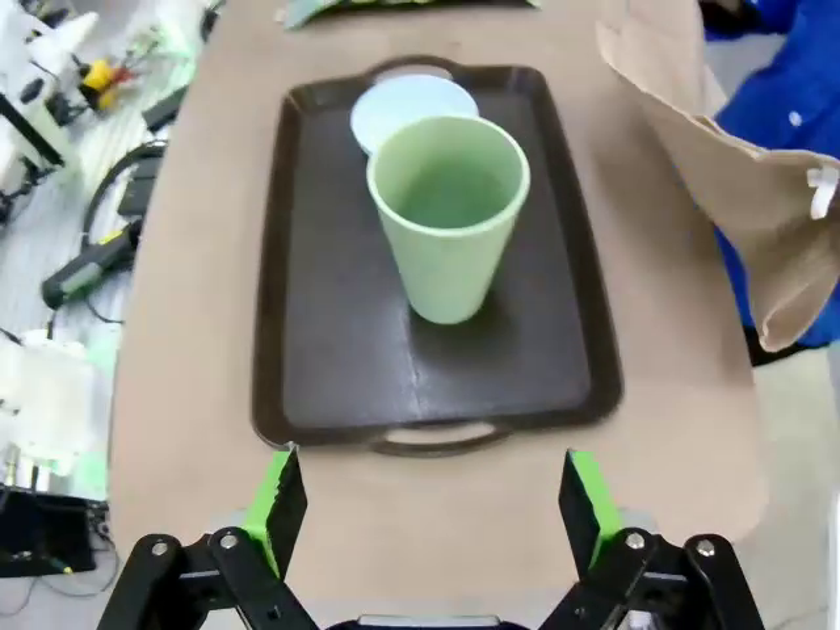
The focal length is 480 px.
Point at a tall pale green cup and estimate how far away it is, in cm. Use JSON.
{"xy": [450, 176], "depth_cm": 30.5}
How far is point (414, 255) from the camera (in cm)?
26.4
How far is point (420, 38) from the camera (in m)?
0.529
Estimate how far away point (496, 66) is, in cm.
46.5
